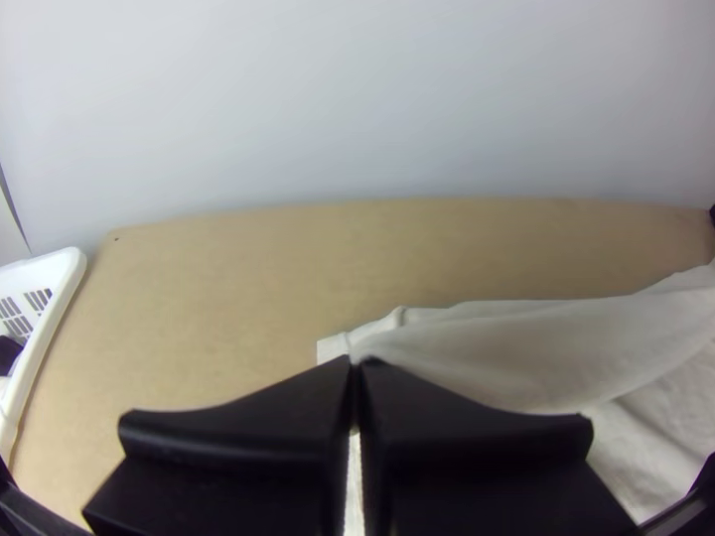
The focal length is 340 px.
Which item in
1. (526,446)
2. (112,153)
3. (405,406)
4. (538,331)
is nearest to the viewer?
(526,446)

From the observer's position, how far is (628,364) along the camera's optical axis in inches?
7.91

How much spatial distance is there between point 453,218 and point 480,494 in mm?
345

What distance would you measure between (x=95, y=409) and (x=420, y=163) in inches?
18.78

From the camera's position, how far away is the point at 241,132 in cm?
41.8

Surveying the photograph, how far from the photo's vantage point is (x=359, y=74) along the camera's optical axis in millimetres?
388

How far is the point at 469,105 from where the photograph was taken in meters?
0.421

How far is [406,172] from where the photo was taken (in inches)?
18.78

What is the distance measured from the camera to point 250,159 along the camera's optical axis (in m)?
0.442

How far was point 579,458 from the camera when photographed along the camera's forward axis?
1.50 inches

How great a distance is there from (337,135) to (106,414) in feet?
1.346

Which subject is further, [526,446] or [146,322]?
[146,322]

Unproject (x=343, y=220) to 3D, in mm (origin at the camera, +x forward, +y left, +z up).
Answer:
(356, 15, 49)

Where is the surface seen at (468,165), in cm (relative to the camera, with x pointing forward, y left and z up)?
(47.7, -16.5, 15.4)

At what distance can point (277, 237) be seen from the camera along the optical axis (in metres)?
0.332

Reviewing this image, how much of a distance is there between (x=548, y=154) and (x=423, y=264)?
0.356 metres

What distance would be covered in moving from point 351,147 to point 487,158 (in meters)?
0.205

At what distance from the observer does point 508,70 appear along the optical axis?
389mm

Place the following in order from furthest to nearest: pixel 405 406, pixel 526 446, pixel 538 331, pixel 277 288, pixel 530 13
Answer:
pixel 530 13 > pixel 277 288 > pixel 538 331 > pixel 405 406 > pixel 526 446

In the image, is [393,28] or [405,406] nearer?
[405,406]

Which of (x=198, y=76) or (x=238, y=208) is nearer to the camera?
(x=198, y=76)

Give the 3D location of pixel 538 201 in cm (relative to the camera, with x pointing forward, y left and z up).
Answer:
(40.2, -23.9, 8.9)

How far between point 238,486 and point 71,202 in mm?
646
